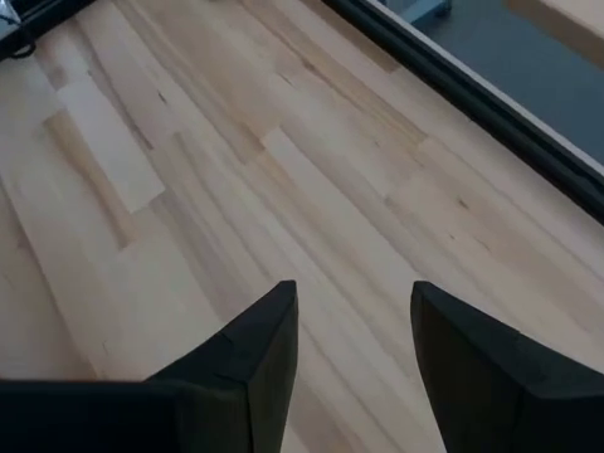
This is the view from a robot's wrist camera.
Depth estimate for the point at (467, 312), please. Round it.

8 cm

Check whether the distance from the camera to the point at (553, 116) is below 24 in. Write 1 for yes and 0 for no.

1

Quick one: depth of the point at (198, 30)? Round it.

47 cm

